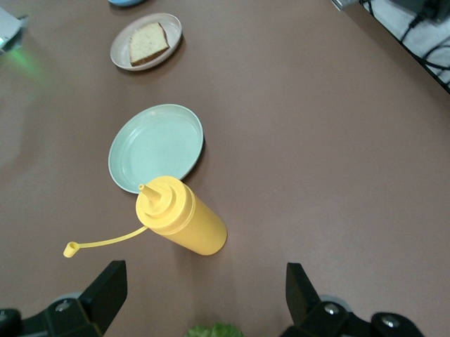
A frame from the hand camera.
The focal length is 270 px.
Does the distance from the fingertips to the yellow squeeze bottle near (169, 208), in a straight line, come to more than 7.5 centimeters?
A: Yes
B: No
A: Yes
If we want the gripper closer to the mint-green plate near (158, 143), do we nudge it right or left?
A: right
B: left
B: left
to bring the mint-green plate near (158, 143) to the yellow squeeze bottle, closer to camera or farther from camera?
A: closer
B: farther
A: closer
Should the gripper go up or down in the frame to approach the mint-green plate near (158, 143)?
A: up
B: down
A: up
